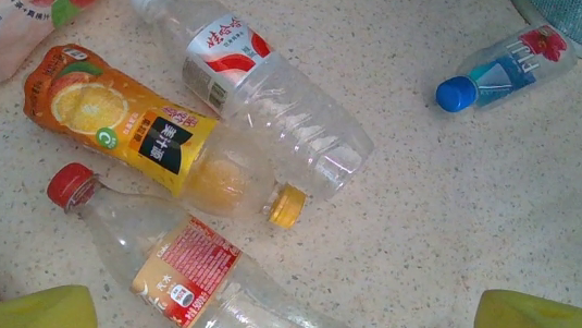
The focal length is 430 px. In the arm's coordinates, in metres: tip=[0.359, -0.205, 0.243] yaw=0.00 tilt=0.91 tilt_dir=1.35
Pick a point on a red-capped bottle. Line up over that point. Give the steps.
Red-capped bottle: pixel (202, 287)
Going straight down, the gripper lands at: (204, 325)
Error right in the image ≈ -0.003 m
Error up in the image ≈ 0.021 m
Image right, in the arm's axes = (cos(yaw), sin(yaw)) = (cos(0.00), sin(0.00)) = (1.000, 0.000)
Image up, in the arm's axes = (-sin(yaw), cos(yaw)) = (0.000, 1.000)
Move = error right × image right + error up × image up = -0.003 × (1.000, 0.000) + 0.021 × (0.000, 1.000) = (-0.003, 0.021) m
Target = tip + move = (0.359, -0.205) + (-0.003, 0.021) = (0.356, -0.184) m
Distance to move = √((-0.003)² + 0.021²) = 0.021 m
Lined up before the move (within 0.02 m)? 0.021 ≥ 0.02, so no
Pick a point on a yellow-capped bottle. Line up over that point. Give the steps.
Yellow-capped bottle: pixel (147, 140)
Going straight down, the gripper lands at: (204, 325)
Error right in the image ≈ -0.046 m
Error up in the image ≈ 0.114 m
Image right, in the arm's axes = (cos(yaw), sin(yaw)) = (cos(0.00), sin(0.00)) = (1.000, 0.000)
Image up, in the arm's axes = (-sin(yaw), cos(yaw)) = (0.000, 1.000)
Move = error right × image right + error up × image up = -0.046 × (1.000, 0.000) + 0.114 × (0.000, 1.000) = (-0.046, 0.114) m
Target = tip + move = (0.359, -0.205) + (-0.046, 0.114) = (0.313, -0.091) m
Distance to move = √((-0.046)² + 0.114²) = 0.123 m
Lined up before the move (within 0.02 m)? 0.123 ≥ 0.02, so no
